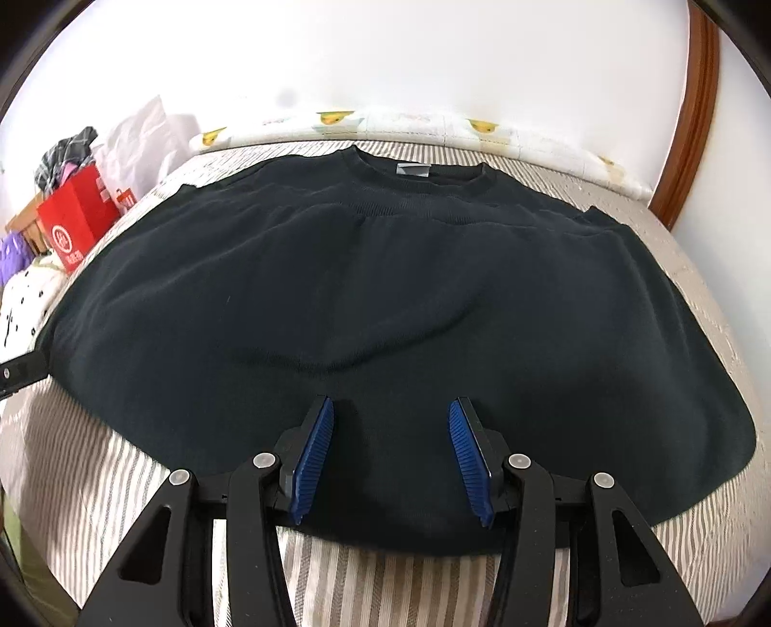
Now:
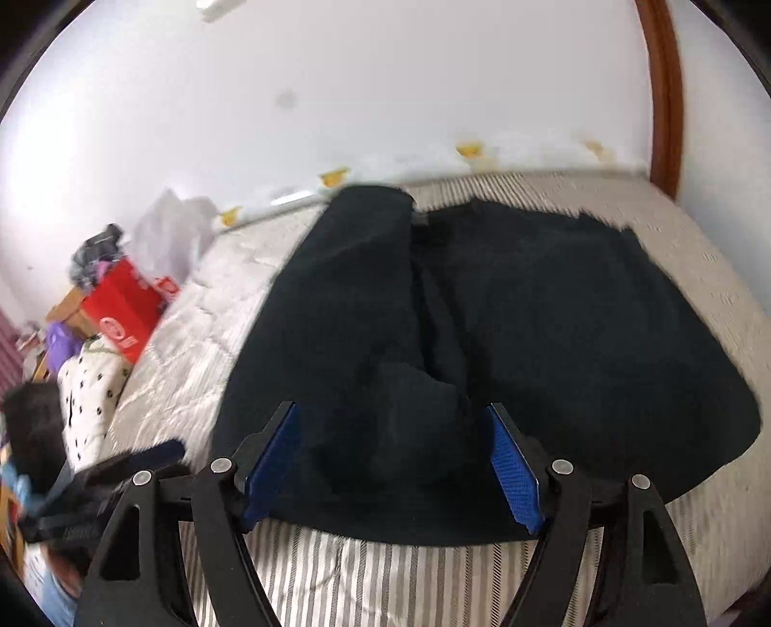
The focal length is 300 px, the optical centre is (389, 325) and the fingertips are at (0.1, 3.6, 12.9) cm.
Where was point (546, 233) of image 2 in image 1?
[557, 217]
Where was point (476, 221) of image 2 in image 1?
[485, 184]
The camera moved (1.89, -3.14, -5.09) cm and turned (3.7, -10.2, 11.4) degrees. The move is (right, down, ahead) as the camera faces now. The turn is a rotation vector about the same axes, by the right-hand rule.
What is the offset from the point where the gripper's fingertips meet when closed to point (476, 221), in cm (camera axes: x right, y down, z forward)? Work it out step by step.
In image 1: (485, 184)
Lens distortion: too large to triangulate
Depth ≈ 31.9 cm
Right of the camera ≈ 10.0 cm
Down from the camera ≈ -12.0 cm
From the fingertips = (right, down, depth) - fingertips = (10.0, -12.0, 31.9) - (0.1, 3.6, 12.9) = (9.9, -15.6, 19.0) cm
Is that point where the fingertips would close? no
